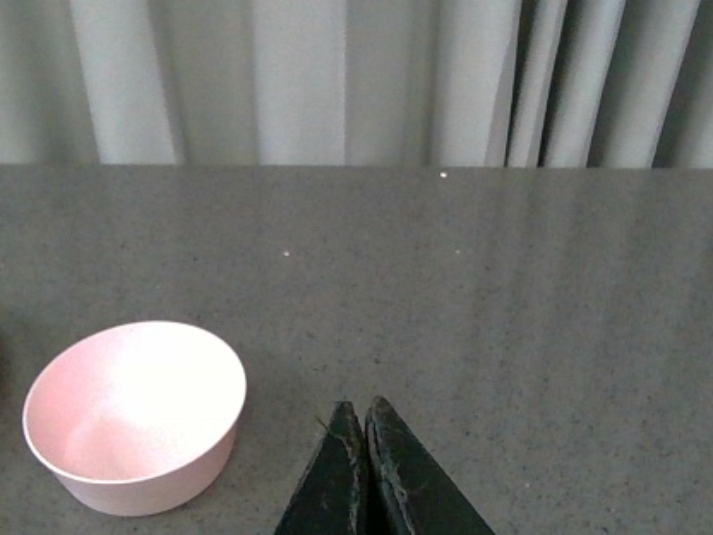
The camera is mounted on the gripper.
Depth-wise, pixel (329, 254) exceeds pixel (434, 369) by 116 millimeters.
The distance from the camera to pixel (225, 148) comes out to 724 millimeters.
Measured from the camera, pixel (120, 453) is 387 millimeters away.
Pixel (417, 414) is at a depth of 428 millimeters.
Between pixel (513, 462) and pixel (455, 239), the nearer to the camera turns out to be pixel (513, 462).
